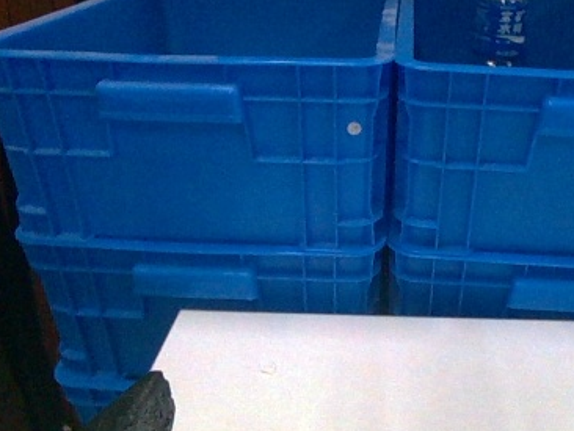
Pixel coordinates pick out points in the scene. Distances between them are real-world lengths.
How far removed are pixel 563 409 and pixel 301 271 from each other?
236 mm

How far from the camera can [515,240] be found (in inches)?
19.89

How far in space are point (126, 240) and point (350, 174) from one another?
0.645ft

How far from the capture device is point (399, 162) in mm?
509

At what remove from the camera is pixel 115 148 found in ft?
1.677

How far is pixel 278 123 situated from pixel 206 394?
206 mm

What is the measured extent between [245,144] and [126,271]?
0.535ft

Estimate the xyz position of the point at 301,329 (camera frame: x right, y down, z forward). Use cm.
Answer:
(1.3, 9.5, 52.5)

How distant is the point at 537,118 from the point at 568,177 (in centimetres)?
5.9

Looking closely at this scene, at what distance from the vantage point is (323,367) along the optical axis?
48.4 centimetres

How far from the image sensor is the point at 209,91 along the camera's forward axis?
46.2 centimetres

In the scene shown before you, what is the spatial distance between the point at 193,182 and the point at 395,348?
0.678 feet

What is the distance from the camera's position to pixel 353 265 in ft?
1.751

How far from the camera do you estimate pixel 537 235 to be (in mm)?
499

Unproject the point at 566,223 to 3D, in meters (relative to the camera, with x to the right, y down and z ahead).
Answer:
(0.226, 0.006, 0.489)

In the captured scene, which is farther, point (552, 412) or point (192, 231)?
point (192, 231)

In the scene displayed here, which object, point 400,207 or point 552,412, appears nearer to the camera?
point 552,412

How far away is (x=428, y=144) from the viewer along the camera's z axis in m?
0.480

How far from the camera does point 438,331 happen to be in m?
0.510

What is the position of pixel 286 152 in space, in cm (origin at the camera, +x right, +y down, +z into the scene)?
(0.1, -4.8, 49.3)
